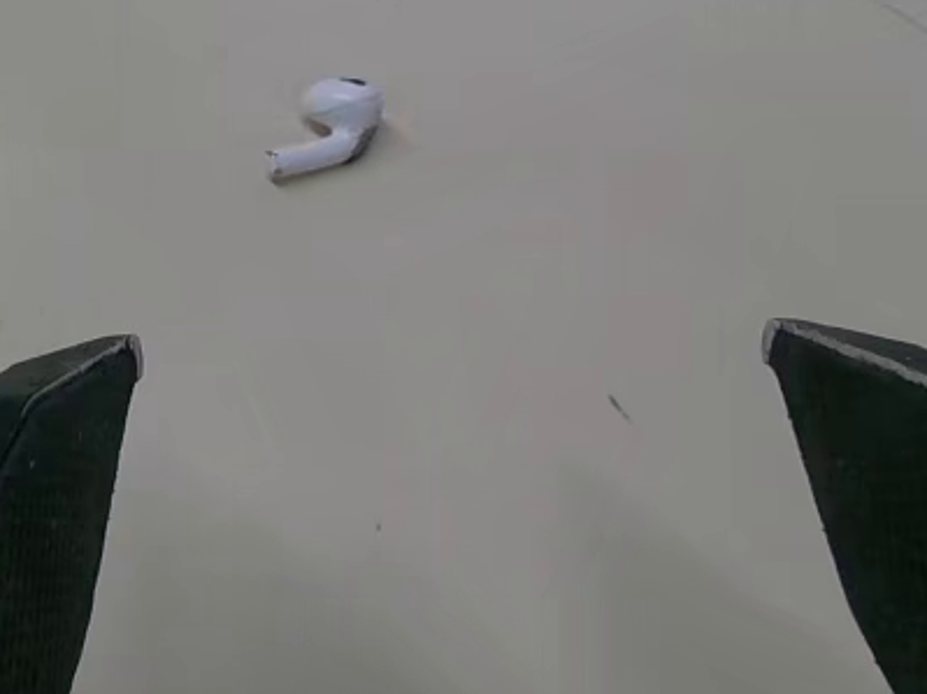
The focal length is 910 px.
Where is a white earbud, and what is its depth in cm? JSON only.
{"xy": [342, 107], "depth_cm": 20.3}
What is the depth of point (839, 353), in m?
0.09
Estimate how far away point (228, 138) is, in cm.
19.8
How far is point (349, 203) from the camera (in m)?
0.20
